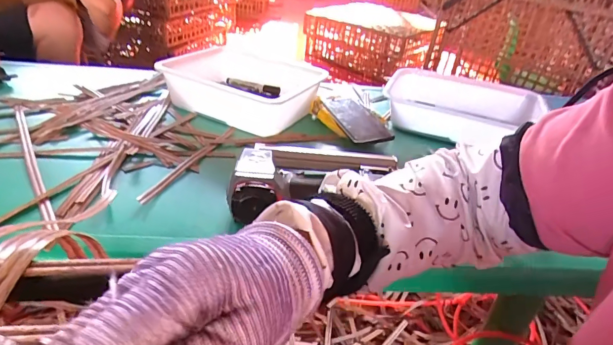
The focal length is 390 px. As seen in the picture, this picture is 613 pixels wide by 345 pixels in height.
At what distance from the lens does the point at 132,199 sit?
19.07 inches

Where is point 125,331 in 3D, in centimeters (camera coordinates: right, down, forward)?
(-5.7, 5.0, 12.1)

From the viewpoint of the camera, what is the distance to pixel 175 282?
0.14m

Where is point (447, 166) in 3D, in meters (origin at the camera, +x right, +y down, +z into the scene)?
(0.106, -0.004, 0.291)

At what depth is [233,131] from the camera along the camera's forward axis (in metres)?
0.67

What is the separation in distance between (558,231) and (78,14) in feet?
4.70

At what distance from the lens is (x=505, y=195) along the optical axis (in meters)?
0.26

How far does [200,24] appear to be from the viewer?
2206 millimetres

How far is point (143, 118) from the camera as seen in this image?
69.1cm

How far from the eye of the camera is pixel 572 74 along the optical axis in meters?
1.63

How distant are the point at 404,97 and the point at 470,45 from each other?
1064mm

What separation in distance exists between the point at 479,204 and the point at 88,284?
0.25 metres

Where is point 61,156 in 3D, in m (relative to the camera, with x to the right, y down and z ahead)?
(-0.355, -0.023, 0.560)

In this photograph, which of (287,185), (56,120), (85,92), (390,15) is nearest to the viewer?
(287,185)

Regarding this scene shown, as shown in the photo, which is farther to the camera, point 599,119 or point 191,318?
point 599,119

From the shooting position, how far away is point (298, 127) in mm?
691

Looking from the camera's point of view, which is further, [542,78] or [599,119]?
[542,78]

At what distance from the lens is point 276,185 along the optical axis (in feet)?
1.48

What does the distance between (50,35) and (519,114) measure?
1310 mm

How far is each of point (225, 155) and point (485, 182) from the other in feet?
1.37

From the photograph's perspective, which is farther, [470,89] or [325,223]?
[470,89]

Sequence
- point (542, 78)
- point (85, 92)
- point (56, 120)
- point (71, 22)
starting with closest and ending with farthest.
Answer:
point (56, 120) < point (85, 92) < point (71, 22) < point (542, 78)

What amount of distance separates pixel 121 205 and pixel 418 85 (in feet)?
1.99
